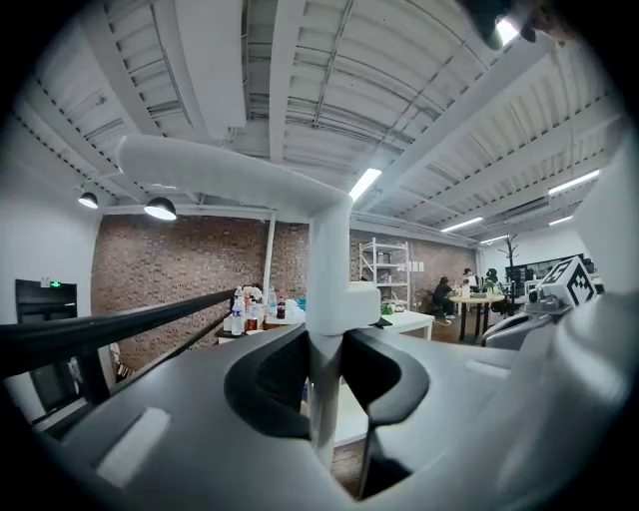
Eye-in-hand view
Between the point at [201, 198] and the point at [385, 269], which is at greater depth? Reply in plain English.
The point at [385, 269] is further.
i need the depth for the point at [440, 281]
Reply in plain English.
3.93 m, roughly.
the depth at the point at [239, 272]? Reply in plain English.
Roughly 2.94 m.
Is the point at [294, 137] or is the point at [298, 315] the farther one from the camera? Reply in plain English.
The more distant is the point at [294, 137].
How far is the point at [405, 200] from me, looking through this camera? Reply in plain English.
It's about 3.45 m away.
What's the straight distance from the point at [239, 272] over to the point at [385, 269]? Reply in plain English.
~3.55 m
